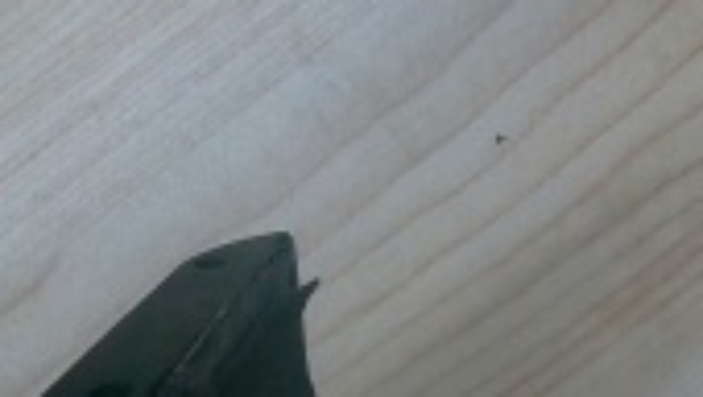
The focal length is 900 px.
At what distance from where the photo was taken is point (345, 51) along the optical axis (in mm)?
197

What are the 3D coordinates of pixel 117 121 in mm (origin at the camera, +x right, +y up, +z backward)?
(-46, 15, -202)

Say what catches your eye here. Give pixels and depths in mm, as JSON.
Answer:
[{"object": "table", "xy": [502, 130], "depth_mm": 188}]

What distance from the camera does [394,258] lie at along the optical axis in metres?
0.187

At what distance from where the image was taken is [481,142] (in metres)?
0.189

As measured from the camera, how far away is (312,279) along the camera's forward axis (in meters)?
0.189

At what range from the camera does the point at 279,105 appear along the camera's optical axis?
0.197m

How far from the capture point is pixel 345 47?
19.7cm

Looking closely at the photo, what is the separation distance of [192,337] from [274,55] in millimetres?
120

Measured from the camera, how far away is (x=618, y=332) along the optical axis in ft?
0.579

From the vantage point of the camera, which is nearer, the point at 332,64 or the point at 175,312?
the point at 175,312

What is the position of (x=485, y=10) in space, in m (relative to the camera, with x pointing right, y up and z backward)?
(0.029, 0.039, -0.194)

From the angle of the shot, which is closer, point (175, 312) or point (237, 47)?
point (175, 312)

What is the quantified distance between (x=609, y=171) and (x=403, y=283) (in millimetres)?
49

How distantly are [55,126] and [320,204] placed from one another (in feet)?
0.185

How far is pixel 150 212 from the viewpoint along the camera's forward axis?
0.198 metres

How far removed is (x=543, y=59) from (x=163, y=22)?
0.079 metres
